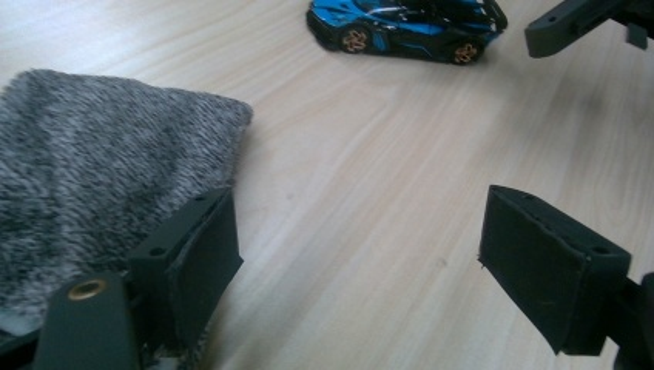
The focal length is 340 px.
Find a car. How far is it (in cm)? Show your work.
Pixel: (432, 30)
Opposite edges: (312, 32), (502, 32)
Size in the image = 502 - 312 = 190 px
Actual size: about 14.4 cm
Depth = focal length * actual size / size in the image = 340 * 14.4 / 190 = 25.8 cm
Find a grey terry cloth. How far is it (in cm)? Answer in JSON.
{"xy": [119, 145], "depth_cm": 13.3}
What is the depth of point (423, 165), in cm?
20.4
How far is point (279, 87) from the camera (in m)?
0.217
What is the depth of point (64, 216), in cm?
11.3
